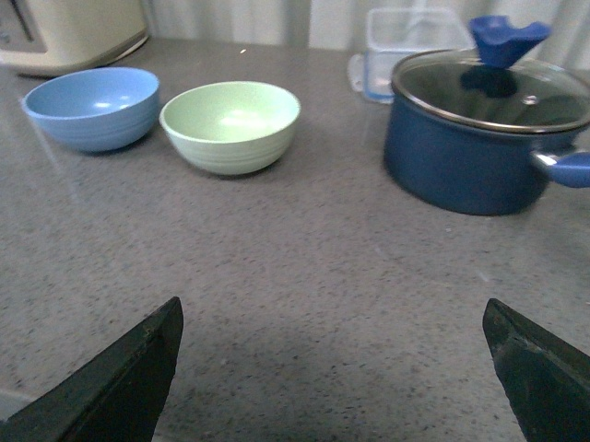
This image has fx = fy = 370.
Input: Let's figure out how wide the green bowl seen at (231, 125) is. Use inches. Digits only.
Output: 4.6
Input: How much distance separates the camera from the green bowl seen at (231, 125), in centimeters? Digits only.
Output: 40.8
